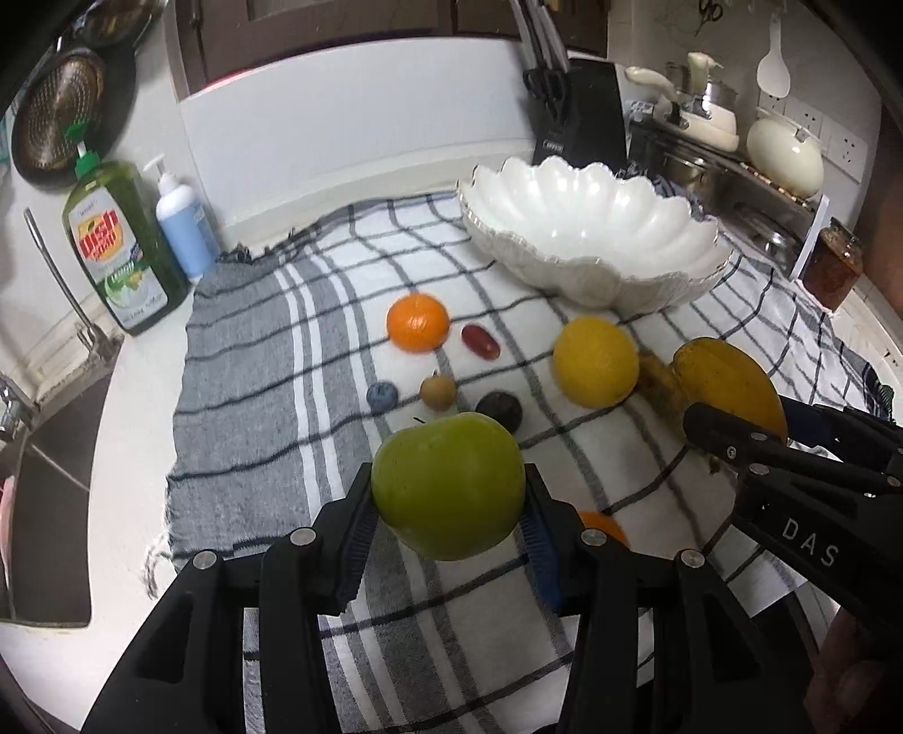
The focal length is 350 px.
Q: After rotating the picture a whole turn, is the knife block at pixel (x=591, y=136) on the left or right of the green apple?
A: right
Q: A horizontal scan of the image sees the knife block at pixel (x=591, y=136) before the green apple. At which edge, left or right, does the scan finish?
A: left
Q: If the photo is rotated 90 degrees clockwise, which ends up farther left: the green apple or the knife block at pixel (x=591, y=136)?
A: the green apple
